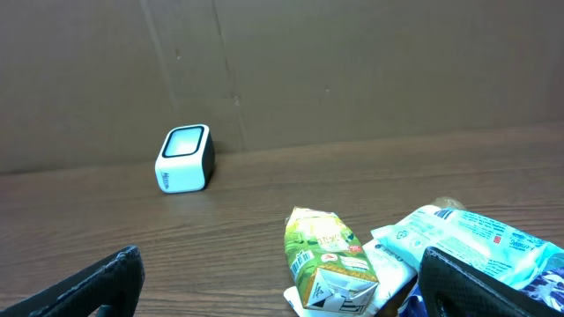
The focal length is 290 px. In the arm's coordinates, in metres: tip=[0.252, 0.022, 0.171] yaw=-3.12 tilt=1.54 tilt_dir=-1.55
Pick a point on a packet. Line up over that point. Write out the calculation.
Packet: pixel (333, 276)
Going straight down, the gripper lands: below the image
Offset right in the image ≈ 0.025 m
Offset up in the image ≈ 0.093 m
Image right, in the arm's axes = (cos(yaw), sin(yaw)) = (cos(-3.12), sin(-3.12)) = (-1.000, -0.022)
Image up, in the arm's axes = (-sin(yaw), cos(yaw)) = (0.022, -1.000)
Move = offset right × image right + offset up × image up = 0.025 × (-1.000, -0.022) + 0.093 × (0.022, -1.000) = (-0.023, -0.094) m
Goal = tip + move = (0.252, 0.022) + (-0.023, -0.094) = (0.229, -0.072) m
Length of the move = √((-0.023)² + (-0.094)²) = 0.097 m
Lined up to begin with (within 0.02 m)? 0.097 ≥ 0.02, so no
